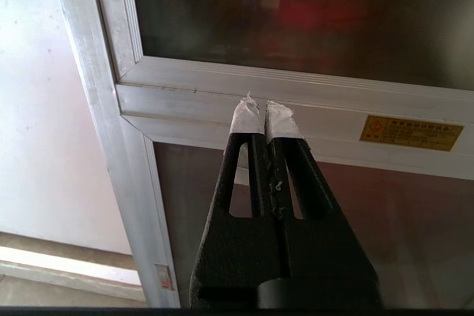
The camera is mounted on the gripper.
how far away is the small orange label from the camera in this shot
(1) 34.8 cm
(2) 210.5 cm
(3) 115.5 cm
(4) 63.4 cm

(1) 34.8 cm

Work out how long the small orange label is.
(1) 9.2 cm
(2) 5.8 cm
(3) 14.5 cm
(4) 3.7 cm

(1) 9.2 cm

